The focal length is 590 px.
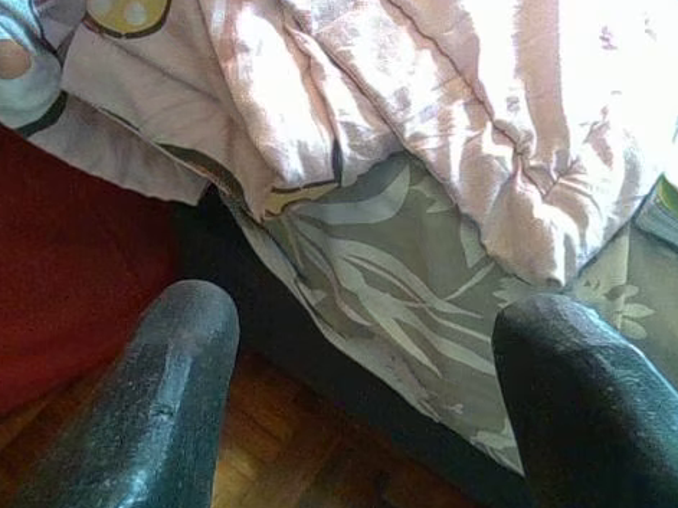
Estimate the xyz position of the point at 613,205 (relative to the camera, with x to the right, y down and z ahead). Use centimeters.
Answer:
(16.5, -2.9, 35.5)

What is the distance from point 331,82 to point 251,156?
0.253ft

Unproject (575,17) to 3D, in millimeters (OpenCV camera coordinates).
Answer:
(154, -154, 390)

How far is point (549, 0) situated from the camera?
1.290 feet

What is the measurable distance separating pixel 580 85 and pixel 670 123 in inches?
2.67

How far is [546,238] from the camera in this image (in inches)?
13.76

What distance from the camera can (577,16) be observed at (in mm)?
392

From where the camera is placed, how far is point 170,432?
61 mm

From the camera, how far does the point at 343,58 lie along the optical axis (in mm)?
371

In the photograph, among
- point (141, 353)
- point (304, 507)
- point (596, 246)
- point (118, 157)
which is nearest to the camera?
point (141, 353)

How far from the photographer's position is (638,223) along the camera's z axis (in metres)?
0.37

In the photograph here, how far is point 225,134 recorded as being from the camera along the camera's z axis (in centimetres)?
41.0

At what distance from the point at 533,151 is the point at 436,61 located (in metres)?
0.08

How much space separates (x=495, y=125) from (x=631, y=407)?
32.5 cm

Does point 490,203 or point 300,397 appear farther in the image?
point 300,397

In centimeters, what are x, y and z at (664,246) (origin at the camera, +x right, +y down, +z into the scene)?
(20.1, -0.4, 36.3)

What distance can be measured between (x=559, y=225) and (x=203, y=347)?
31.1 cm

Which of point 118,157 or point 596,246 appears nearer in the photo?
point 596,246

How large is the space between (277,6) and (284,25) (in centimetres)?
1.4

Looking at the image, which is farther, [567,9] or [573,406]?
[567,9]

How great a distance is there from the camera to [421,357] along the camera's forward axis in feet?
1.53

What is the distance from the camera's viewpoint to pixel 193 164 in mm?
418

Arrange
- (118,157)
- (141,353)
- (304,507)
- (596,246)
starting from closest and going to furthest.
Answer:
1. (141,353)
2. (596,246)
3. (118,157)
4. (304,507)
